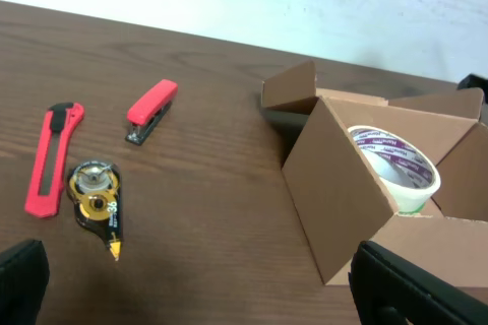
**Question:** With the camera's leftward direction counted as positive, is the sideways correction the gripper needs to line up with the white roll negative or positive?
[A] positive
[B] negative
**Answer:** B

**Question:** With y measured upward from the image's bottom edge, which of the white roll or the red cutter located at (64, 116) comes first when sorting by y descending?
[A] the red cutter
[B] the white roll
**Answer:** A

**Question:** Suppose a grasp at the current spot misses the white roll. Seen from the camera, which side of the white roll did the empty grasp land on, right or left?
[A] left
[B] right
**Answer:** A

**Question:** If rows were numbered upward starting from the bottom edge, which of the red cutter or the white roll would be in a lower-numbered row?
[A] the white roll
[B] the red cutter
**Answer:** A

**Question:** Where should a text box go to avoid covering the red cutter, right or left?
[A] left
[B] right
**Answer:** B

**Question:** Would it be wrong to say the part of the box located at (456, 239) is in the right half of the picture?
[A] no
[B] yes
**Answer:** A

